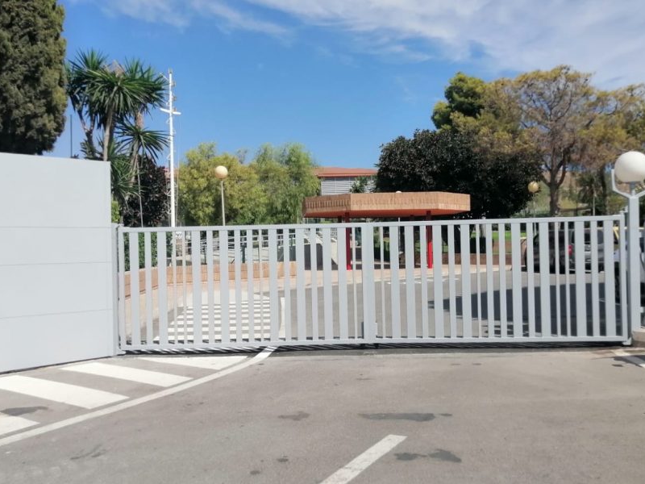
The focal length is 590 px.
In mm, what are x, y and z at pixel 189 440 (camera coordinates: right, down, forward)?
(-1019, 1520, 4515)

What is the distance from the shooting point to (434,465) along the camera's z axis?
390 cm

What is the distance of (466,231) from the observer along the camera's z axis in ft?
24.9

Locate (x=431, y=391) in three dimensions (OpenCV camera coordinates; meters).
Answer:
(1.05, 1.45, 5.71)

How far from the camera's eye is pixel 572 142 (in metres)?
25.3

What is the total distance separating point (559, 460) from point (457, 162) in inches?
1103

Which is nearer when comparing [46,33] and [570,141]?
[46,33]

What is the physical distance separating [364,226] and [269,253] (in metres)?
1.27

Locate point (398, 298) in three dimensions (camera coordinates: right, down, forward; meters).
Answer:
(1.00, 0.75, 7.78)

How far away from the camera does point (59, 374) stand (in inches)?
271

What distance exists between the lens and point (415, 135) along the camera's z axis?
3266 centimetres

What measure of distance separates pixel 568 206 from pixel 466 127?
1082 inches

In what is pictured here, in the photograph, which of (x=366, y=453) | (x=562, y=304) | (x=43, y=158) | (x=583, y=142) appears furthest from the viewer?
(x=583, y=142)

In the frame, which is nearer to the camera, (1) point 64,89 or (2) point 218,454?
(2) point 218,454

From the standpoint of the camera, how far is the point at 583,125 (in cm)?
2556

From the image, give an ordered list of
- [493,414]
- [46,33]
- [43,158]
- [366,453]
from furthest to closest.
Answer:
1. [46,33]
2. [43,158]
3. [493,414]
4. [366,453]

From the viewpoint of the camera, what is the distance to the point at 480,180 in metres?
30.5

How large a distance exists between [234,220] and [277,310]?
34.8 m

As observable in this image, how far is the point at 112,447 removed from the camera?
4418 mm

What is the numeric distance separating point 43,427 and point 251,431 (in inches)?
71.8

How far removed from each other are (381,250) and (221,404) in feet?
9.91

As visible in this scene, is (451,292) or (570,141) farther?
(570,141)

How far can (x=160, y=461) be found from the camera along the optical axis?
4103 millimetres
